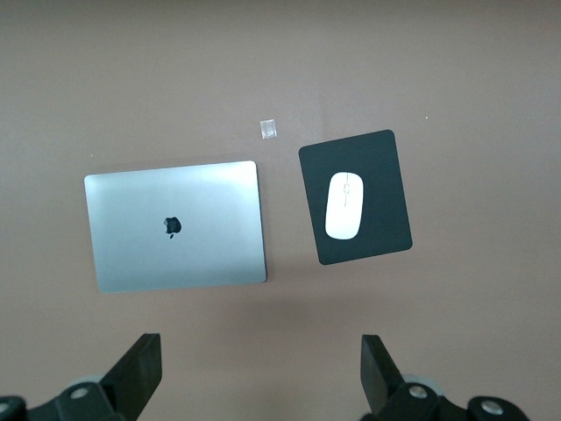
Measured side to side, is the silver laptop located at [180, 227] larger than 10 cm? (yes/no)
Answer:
Yes.
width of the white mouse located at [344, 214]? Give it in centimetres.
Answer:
6.0 cm.
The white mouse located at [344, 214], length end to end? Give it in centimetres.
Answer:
11.3 cm.
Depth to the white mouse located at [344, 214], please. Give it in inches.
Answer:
23.0 in.
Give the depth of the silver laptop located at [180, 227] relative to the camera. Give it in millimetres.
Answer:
587 mm.
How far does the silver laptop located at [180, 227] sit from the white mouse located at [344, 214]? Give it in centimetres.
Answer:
28.3 cm.
